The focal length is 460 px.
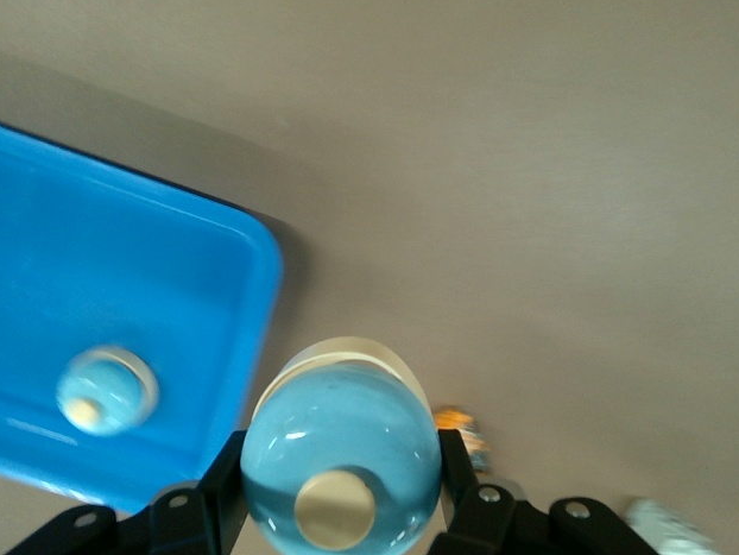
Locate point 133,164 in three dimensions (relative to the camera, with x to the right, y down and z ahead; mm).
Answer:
(-164, -78, 320)

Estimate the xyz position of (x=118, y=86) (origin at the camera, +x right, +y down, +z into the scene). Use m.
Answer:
(-0.168, -0.128, 0.307)

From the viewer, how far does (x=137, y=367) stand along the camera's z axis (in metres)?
0.35

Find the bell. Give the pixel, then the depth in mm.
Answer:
(343, 451), 117 mm

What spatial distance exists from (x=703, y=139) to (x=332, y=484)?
0.32 meters

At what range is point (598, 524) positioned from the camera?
9.7cm

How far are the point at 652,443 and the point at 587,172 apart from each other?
220 mm

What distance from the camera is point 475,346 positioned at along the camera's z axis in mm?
341

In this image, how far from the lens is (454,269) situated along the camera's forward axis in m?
0.33

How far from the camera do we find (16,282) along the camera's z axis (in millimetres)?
347

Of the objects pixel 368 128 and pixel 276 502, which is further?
pixel 368 128

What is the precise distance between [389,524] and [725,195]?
32.0 cm

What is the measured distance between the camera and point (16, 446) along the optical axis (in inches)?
14.48

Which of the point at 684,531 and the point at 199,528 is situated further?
the point at 684,531

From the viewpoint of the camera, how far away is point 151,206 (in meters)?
0.33

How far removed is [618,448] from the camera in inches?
14.01

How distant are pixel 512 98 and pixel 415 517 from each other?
26.2cm

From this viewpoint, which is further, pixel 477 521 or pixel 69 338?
pixel 69 338
